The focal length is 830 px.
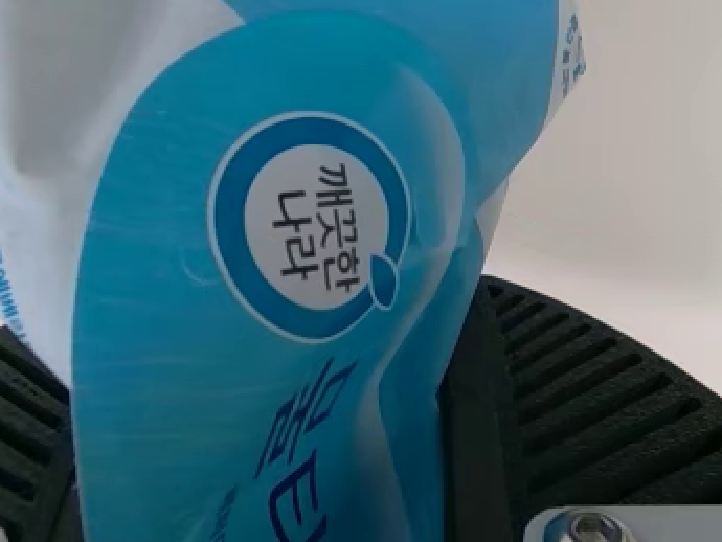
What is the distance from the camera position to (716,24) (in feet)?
0.658

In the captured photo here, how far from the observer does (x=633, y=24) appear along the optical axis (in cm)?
19.9

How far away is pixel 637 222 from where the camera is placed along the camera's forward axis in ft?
0.681

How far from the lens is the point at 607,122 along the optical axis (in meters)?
0.203

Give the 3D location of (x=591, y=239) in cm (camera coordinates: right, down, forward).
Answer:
(5.8, -0.8, 20.8)

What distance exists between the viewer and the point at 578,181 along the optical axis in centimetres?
20.5

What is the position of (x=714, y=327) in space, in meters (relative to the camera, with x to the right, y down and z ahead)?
(0.092, 0.015, 0.213)

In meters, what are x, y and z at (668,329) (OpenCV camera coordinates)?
(0.080, 0.015, 0.213)

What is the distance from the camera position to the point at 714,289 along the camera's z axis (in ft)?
0.694

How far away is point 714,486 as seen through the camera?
76 millimetres

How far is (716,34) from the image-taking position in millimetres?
201

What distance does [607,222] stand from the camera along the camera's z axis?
0.680 ft
